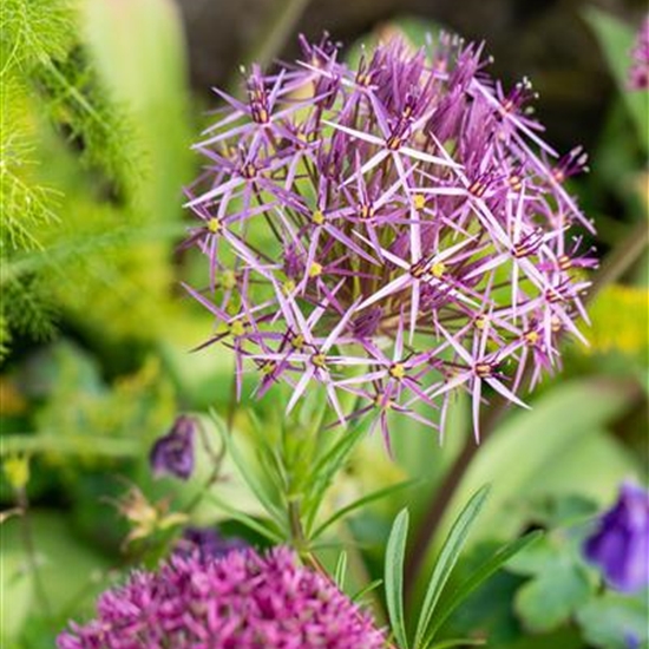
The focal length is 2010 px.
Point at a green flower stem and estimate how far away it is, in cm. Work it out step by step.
Position in the image: (32, 555)
Endpoints: (18, 489), (50, 624)
Span in the image = √((50 − 18)² + (624 − 489)²) = 139 px
Physical span ≈ 5.5 cm
Depth = focal length × physical span ÷ span in the image = 2010 × 5.5 ÷ 139 = 79.5 cm
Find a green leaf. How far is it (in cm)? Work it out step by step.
Position in the image: (544, 453)
Endpoints: (428, 564), (631, 389)
Span in the image = √((631 − 428)² + (564 − 389)²) = 268 px
Physical span ≈ 13.5 cm
Depth = focal length × physical span ÷ span in the image = 2010 × 13.5 ÷ 268 = 101.2 cm
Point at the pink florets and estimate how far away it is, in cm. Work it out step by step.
Position in the image: (387, 230)
Endpoints: (196, 145), (578, 319)
Span in the image = √((578 − 196)² + (319 − 145)²) = 420 px
Physical span ≈ 14.4 cm
Depth = focal length × physical span ÷ span in the image = 2010 × 14.4 ÷ 420 = 68.9 cm
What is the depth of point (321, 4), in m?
1.27
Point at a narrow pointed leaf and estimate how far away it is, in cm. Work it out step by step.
Position in the image: (479, 578)
Endpoints: (428, 631), (539, 530)
Span in the image = √((539 − 428)² + (631 − 530)²) = 150 px
Physical span ≈ 5.0 cm
Depth = focal length × physical span ÷ span in the image = 2010 × 5.0 ÷ 150 = 67.0 cm
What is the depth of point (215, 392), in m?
0.97
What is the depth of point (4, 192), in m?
0.74
